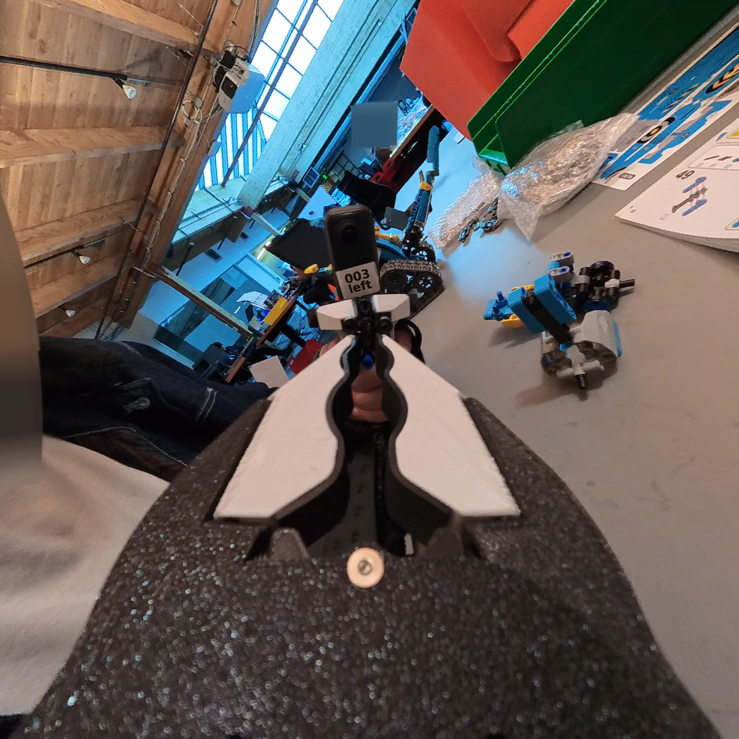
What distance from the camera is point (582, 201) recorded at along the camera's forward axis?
0.32 metres

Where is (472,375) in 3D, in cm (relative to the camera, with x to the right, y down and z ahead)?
(9.8, 0.6, 29.3)

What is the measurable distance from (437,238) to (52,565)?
62.1 centimetres

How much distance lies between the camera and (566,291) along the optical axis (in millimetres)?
228

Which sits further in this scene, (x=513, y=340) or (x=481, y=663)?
(x=513, y=340)

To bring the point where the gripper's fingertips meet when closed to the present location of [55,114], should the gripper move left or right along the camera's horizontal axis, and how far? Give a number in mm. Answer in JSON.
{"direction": "left", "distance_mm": 2968}

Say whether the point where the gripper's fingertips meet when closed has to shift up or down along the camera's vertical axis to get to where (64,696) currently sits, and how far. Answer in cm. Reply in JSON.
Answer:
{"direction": "down", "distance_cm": 5.9}

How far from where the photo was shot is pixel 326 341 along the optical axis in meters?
3.74

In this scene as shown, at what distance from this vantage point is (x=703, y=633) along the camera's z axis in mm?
110

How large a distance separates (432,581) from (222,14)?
570.3 cm

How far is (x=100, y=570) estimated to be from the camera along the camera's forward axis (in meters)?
0.22

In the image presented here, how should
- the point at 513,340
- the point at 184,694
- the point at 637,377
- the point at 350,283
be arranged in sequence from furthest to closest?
1. the point at 350,283
2. the point at 513,340
3. the point at 637,377
4. the point at 184,694

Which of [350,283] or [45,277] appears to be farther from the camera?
[45,277]

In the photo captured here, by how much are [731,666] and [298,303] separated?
438.7 centimetres

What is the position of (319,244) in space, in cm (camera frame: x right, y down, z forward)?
(-22.7, -56.2, 139.9)

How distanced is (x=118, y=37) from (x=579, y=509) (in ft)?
16.26

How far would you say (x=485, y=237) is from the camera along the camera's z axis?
459 millimetres

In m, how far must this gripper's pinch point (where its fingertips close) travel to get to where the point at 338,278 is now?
0.17

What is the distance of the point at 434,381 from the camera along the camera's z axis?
0.334ft

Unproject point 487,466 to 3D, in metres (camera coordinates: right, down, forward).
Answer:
(0.028, 0.023, 0.073)

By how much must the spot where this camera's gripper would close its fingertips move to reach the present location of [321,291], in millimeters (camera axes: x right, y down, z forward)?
(-519, -834, 3241)

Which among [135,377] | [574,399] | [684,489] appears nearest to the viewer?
[684,489]

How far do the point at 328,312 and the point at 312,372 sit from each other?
9.7cm

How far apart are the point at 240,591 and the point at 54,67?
4.47 metres

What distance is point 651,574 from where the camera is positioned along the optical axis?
128 mm

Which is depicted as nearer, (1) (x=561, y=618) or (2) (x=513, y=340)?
(1) (x=561, y=618)

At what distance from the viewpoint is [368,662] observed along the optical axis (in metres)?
0.04
